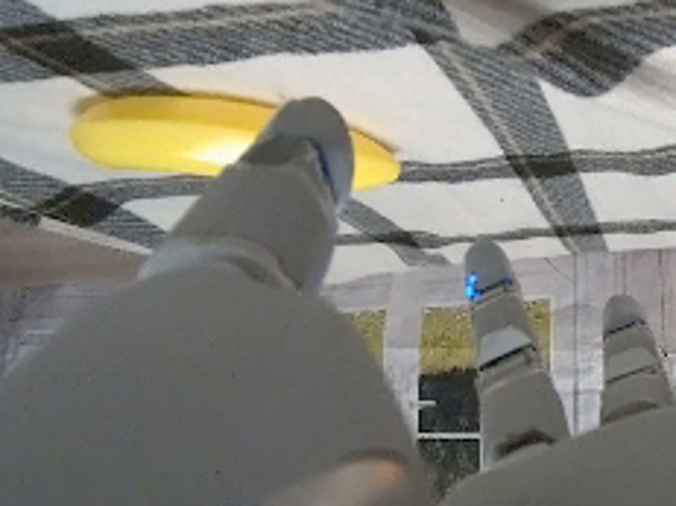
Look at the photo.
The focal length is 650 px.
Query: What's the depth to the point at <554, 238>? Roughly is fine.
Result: 552 mm or so.
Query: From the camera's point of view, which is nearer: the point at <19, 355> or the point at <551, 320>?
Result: Looks like the point at <551, 320>.
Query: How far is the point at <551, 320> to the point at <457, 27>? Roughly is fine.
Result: I get 455 mm.
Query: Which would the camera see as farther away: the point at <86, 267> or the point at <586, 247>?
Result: It's the point at <86, 267>.
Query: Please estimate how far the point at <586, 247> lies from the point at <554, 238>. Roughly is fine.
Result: That's roughly 48 mm.
